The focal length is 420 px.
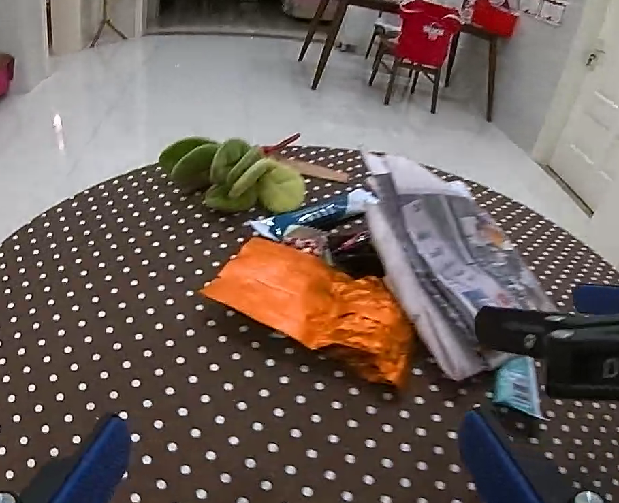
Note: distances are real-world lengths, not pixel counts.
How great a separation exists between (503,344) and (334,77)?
3.334 metres

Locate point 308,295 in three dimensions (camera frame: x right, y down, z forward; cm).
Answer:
(0.0, 2.2, 21.4)

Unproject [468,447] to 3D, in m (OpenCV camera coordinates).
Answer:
(0.044, 0.052, 0.100)

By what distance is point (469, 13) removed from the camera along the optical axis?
2860 mm

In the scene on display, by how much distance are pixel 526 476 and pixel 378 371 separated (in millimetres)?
123

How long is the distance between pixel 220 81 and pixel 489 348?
2944 mm

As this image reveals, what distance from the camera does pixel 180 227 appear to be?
26.4 centimetres

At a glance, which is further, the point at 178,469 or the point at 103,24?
the point at 103,24

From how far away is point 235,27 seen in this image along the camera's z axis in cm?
416.6

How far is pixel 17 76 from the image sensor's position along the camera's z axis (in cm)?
235.5

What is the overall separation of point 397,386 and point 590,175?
109.22 inches

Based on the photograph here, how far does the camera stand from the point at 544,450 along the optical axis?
0.173 metres

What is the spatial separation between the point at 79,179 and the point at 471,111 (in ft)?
9.849

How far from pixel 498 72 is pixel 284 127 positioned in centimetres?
199.2

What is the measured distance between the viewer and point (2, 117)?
208.6cm

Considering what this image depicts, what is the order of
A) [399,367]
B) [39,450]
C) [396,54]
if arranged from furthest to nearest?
[396,54]
[399,367]
[39,450]

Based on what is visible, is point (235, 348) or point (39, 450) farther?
point (235, 348)

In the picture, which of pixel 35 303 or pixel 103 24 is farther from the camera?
pixel 103 24

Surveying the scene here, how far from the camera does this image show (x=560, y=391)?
4.66 inches

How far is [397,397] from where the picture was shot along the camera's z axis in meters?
0.190

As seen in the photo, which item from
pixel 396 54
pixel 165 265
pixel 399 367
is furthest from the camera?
pixel 396 54

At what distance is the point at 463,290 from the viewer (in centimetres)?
21.2

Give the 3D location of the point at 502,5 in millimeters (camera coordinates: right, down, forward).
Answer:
(1569, -2057, 2751)
